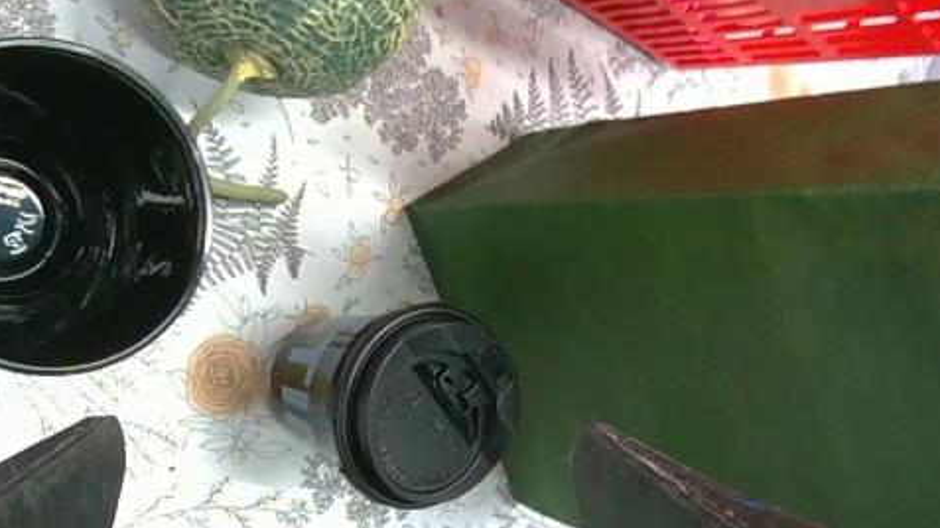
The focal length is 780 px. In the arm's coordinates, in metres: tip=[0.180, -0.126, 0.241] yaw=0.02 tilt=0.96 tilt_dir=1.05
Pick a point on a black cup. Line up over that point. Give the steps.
Black cup: at (406, 395)
Going straight down, the gripper lands at: (39, 345)
Gap right in the picture ~ 0.115 m
Gap up in the picture ~ -0.017 m
Picture right, in the arm's axes = (cos(yaw), sin(yaw)) = (cos(0.02), sin(0.02)) = (1.000, 0.020)
Picture up, in the arm's axes = (-sin(yaw), cos(yaw)) = (-0.020, 1.000)
Move = gap right * picture right + gap up * picture up = 0.115 * (1.000, 0.020) + (-0.017) * (-0.020, 1.000) = (0.115, -0.015) m
New position = tip + move = (0.180, -0.126) + (0.115, -0.015) = (0.295, -0.141) m
Length of the move = sqrt(0.115**2 + (-0.015)**2) = 0.116 m
Lined up before the move (within 0.02 m)? 0.116 >= 0.02, so no
